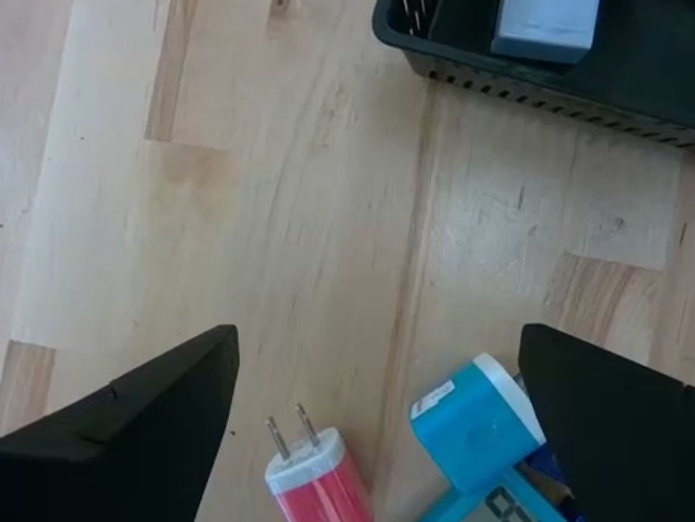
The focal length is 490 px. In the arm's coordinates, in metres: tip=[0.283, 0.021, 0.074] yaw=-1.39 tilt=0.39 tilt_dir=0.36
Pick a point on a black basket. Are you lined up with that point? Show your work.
Black basket: pixel (694, 79)
Spot straight below the gripper: (381, 309)
Offset right in the picture ≈ 0.123 m
Offset up in the picture ≈ 0.090 m
Picture right, in the arm's axes = (cos(yaw), sin(yaw)) = (cos(-1.39), sin(-1.39)) = (0.180, -0.984)
Picture up, in the arm's axes = (-sin(yaw), cos(yaw)) = (0.984, 0.180)
Move = offset right × picture right + offset up × picture up = 0.123 × (0.180, -0.984) + 0.090 × (0.984, 0.180) = (0.111, -0.105) m
Target = tip + move = (0.283, 0.021) + (0.111, -0.105) = (0.394, -0.084) m
Length of the move = √(0.111² + (-0.105)²) = 0.153 m
Lined up (within 0.02 m)? 0.153 ≥ 0.02, so no
